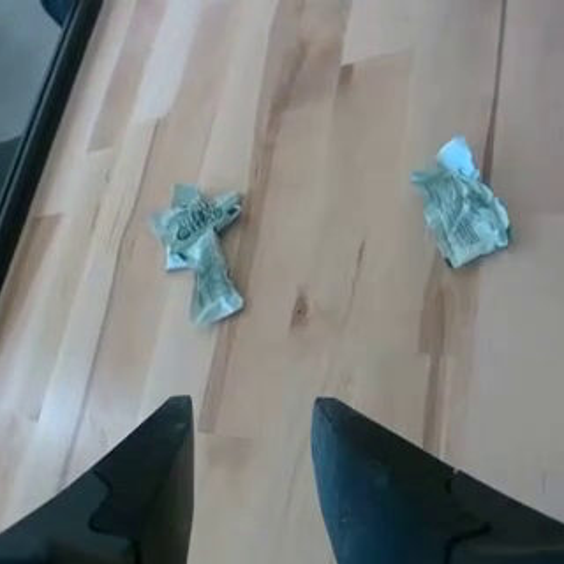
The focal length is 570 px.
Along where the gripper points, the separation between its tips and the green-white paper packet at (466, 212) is 6.1 inches.
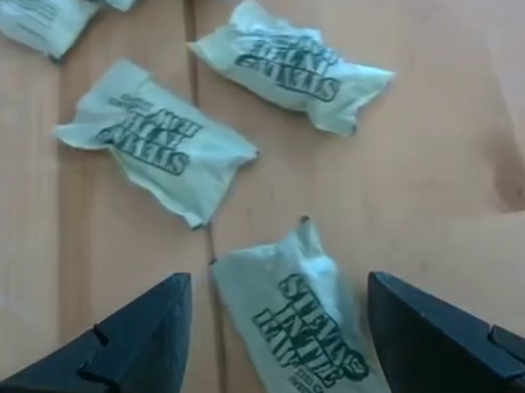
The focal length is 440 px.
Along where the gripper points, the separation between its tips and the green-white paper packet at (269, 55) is 1.4 inches.
